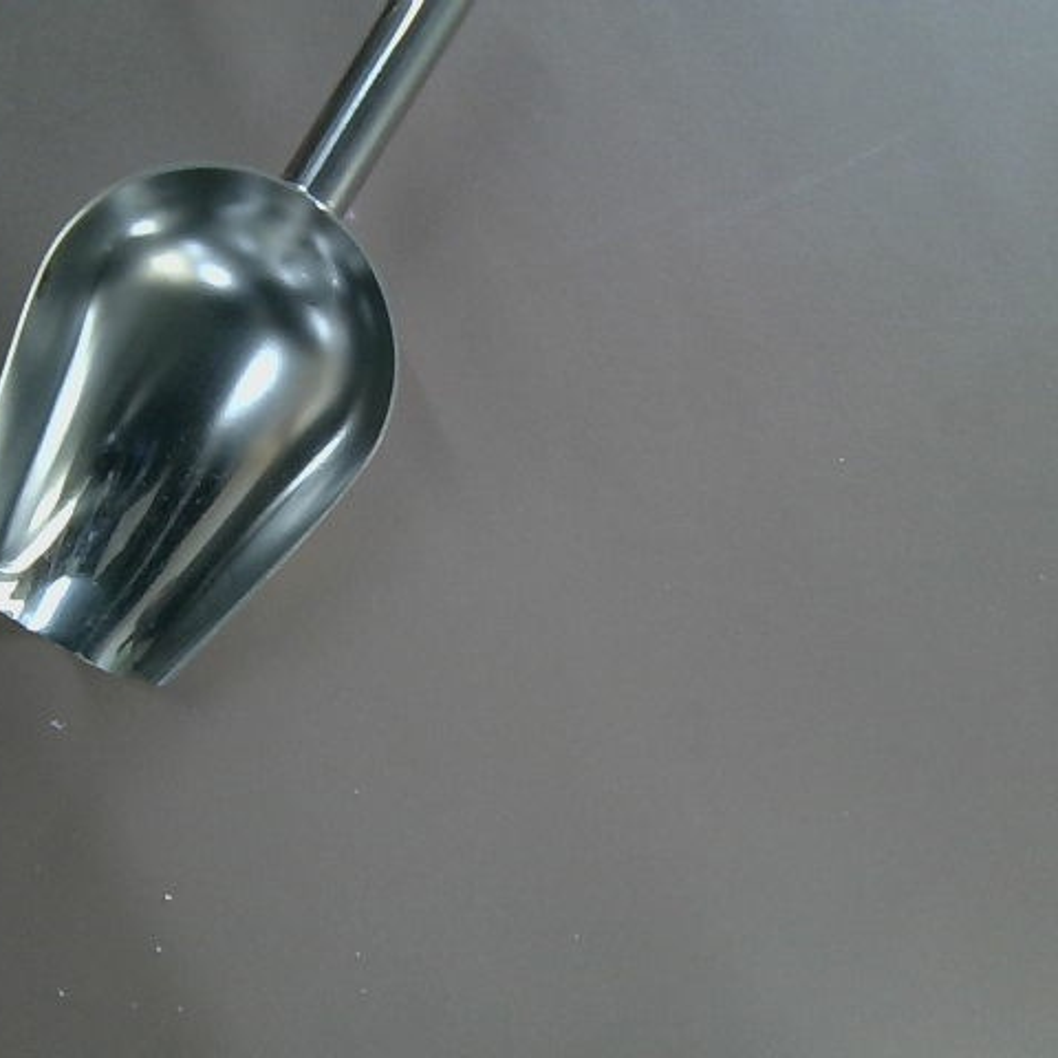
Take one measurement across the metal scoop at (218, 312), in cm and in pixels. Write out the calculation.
Physical size ≈ 9.3 cm
Edges: (47, 255), (394, 371)
Apparent size = √((394 - 47)² + (371 - 255)²) = 366 px
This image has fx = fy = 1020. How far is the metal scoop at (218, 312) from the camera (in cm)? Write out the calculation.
Depth = focal length × physical size / apparent size = 1020 × 9.3 / 366 = 25.9 cm
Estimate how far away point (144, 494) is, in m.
0.28
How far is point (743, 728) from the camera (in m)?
0.33
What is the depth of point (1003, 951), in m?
0.35
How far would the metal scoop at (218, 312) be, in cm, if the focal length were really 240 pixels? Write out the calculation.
Depth = focal length × physical size / apparent size = 240 × 9.3 / 366 = 6.1 cm
